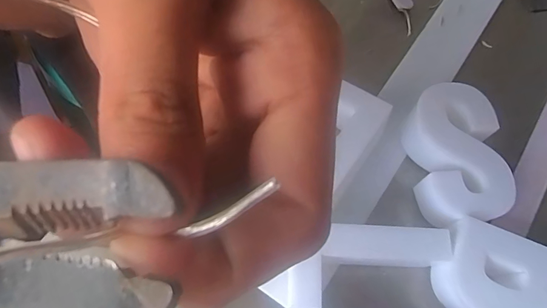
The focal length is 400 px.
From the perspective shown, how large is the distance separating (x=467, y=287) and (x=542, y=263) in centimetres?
5.5

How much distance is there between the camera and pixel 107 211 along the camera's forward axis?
0.07 m

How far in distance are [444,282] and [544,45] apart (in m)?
0.29

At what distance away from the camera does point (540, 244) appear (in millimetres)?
271

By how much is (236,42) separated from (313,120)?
2.5cm

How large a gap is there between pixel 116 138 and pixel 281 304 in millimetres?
243

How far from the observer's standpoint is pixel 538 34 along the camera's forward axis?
1.353 feet

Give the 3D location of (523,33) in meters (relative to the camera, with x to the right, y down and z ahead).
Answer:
(0.268, -0.130, 0.423)

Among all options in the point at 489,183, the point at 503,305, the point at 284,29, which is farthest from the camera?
the point at 489,183

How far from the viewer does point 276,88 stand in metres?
0.09

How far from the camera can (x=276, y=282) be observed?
29.3 centimetres

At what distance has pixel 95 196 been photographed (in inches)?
2.58

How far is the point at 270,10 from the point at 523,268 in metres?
0.27

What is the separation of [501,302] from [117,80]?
0.913ft

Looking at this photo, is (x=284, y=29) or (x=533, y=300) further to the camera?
(x=533, y=300)

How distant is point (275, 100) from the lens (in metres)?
0.09

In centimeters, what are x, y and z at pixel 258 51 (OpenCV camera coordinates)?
(-0.3, -2.3, 8.8)

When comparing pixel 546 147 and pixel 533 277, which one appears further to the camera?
pixel 546 147

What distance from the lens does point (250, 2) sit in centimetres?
8.8

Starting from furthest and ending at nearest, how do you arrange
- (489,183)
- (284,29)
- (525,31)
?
(525,31), (489,183), (284,29)

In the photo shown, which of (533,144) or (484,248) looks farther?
(533,144)

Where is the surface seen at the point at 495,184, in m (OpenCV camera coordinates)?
(0.166, 0.023, 0.295)

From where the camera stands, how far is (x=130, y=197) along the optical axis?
2.52 inches
